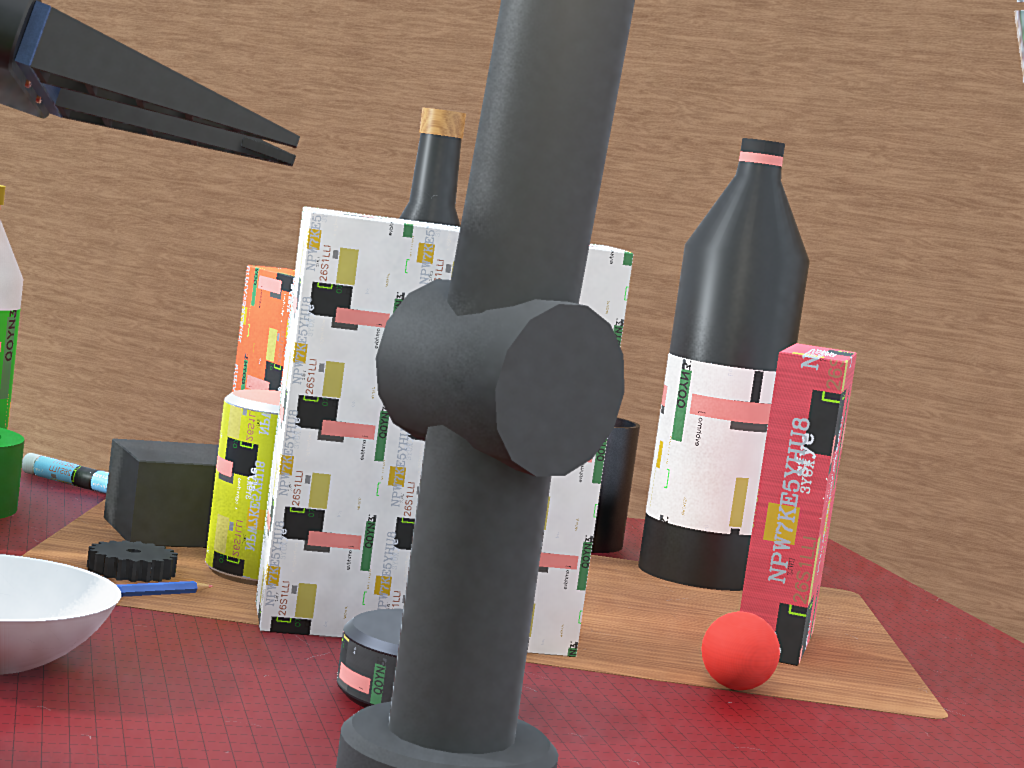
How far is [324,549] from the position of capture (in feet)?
3.150

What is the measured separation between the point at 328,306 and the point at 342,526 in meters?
0.120

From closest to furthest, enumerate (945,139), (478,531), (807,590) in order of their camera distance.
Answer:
(478,531)
(807,590)
(945,139)

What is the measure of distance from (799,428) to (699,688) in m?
0.168

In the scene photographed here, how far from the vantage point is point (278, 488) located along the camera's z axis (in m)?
0.951

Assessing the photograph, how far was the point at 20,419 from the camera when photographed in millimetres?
5755

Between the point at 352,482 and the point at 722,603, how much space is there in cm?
33.4

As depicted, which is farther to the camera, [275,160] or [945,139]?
[945,139]

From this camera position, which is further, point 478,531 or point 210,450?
point 210,450

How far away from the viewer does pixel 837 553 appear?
1.425 metres

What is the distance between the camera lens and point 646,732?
874mm

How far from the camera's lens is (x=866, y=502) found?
4331mm

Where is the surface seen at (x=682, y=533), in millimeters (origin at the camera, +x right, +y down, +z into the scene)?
(118, 104, 1224)

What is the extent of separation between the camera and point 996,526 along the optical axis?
4.173 m

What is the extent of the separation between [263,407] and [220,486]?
0.193ft

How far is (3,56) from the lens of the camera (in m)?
0.613

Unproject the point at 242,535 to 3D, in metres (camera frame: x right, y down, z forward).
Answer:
(-0.161, 0.090, 1.054)
